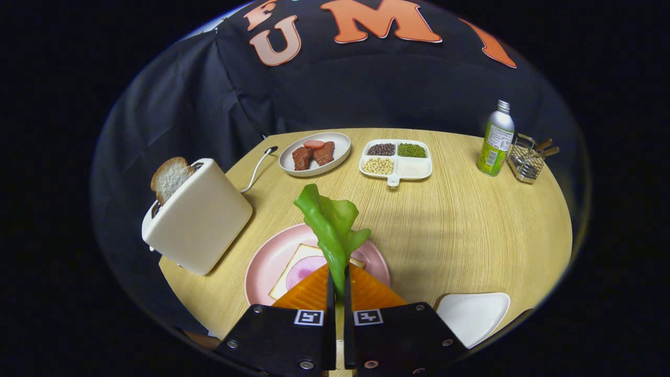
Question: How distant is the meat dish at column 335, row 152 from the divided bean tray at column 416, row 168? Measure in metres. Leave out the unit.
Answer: 0.226

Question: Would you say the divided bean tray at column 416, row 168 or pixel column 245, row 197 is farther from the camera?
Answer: pixel column 245, row 197

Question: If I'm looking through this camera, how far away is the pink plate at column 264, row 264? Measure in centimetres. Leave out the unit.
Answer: 23.2

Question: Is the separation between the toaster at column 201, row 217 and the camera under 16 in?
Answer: yes

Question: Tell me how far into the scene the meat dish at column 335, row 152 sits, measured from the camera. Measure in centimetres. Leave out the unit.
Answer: 45.4

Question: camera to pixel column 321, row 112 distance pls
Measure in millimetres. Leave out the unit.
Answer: 703

